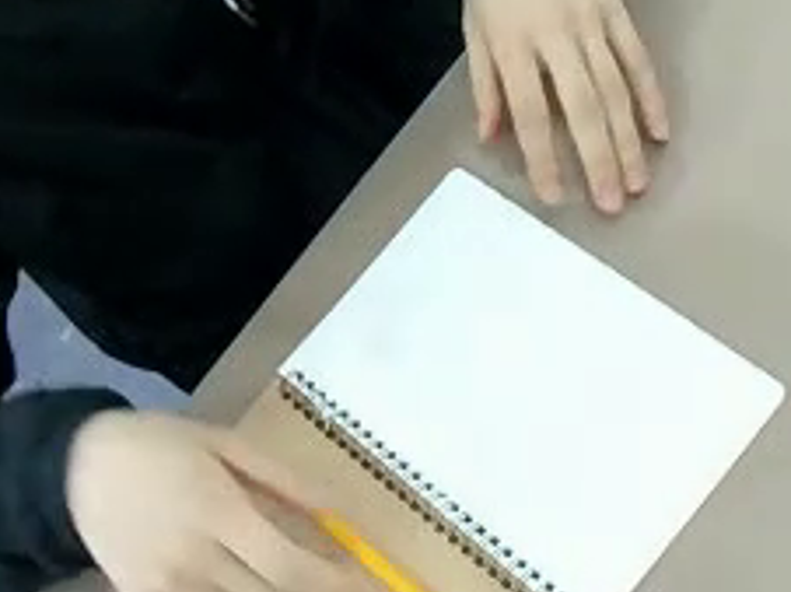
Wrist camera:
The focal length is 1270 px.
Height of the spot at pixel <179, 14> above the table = 10.0 centimeters.
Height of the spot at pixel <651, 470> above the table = 0.0 centimeters.
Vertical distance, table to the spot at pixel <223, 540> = 7.9 centimeters.
